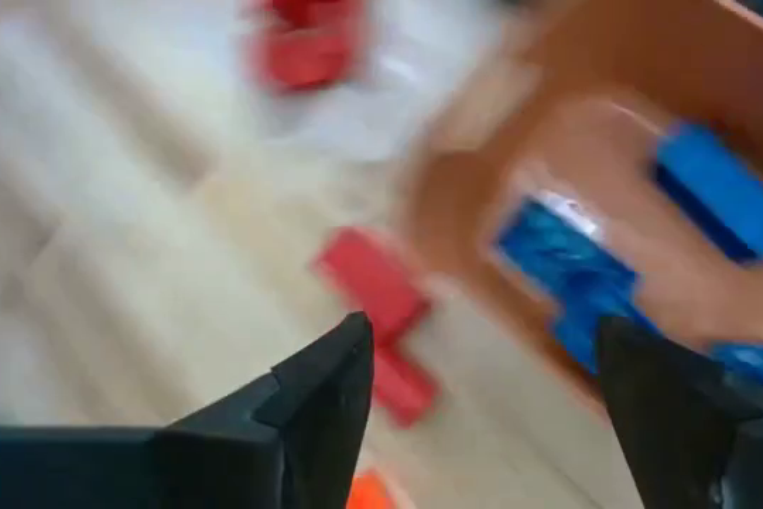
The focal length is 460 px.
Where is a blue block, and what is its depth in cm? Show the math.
Location: (746, 221)
Edge pixels: (697, 225), (749, 171)
Size in the image = √((749 - 697)² + (225 - 171)²) = 75 px
Physical size ≈ 3.1 cm
Depth = focal length · physical size / size in the image = 460 · 3.1 / 75 = 19.0 cm
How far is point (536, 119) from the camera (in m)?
0.22
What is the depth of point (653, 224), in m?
0.22
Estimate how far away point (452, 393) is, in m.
0.25
